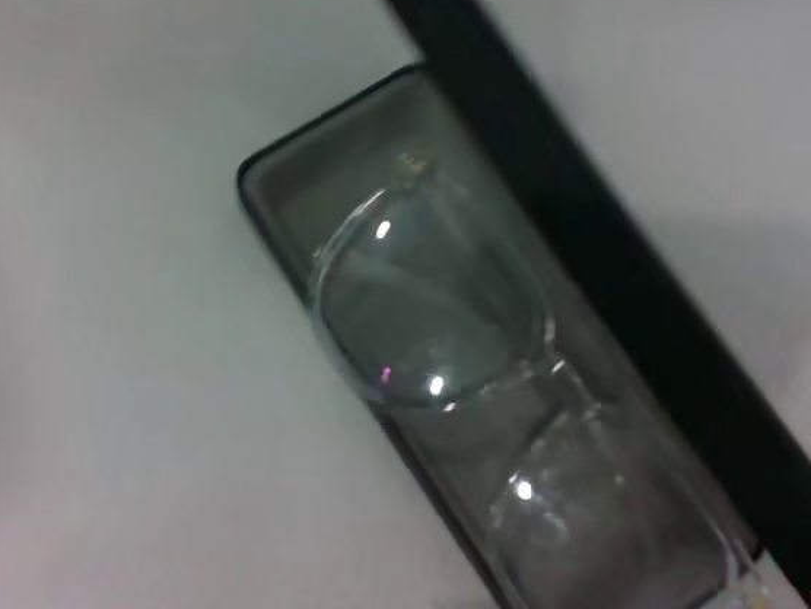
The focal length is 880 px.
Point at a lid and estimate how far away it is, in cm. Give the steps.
Position in the image: (423, 9)
Opposite edges: (585, 295), (650, 248)
Span in the image = sqrt((650 - 585)**2 + (295 - 248)**2) = 80 px
Physical span ~ 1.6 cm
Depth = focal length * physical span / span in the image = 880 * 1.6 / 80 = 17.6 cm
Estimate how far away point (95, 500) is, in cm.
23.7
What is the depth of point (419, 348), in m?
0.241
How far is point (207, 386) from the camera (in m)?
0.246
